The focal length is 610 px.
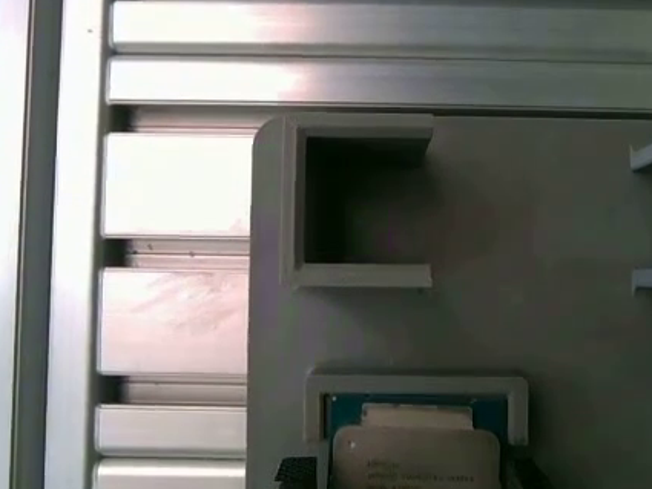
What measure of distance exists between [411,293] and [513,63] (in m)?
0.075

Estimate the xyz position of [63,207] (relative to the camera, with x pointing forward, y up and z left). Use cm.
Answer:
(18.5, 1.1, 7.7)

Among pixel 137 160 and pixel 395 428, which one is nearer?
pixel 395 428

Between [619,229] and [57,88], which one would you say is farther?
[57,88]

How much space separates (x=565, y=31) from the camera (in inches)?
6.94

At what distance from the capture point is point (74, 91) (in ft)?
0.610

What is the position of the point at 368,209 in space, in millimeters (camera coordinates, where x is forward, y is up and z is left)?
(172, 10, -12)

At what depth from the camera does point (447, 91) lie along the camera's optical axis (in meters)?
0.177

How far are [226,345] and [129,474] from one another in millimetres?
47

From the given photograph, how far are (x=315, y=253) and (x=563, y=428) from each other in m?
0.086

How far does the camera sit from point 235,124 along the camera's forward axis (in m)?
0.184

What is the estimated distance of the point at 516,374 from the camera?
0.167m

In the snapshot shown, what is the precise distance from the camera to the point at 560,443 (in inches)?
6.52

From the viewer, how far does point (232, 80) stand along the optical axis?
0.599 feet

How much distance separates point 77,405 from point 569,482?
0.467ft

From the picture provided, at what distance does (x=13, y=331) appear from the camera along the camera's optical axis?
0.604 ft

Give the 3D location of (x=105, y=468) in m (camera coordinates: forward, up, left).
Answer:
(0.182, -0.065, 0.064)

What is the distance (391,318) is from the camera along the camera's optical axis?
17.0cm

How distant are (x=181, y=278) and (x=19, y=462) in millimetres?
71

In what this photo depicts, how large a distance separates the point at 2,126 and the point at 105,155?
31 mm

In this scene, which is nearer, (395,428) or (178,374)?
(395,428)
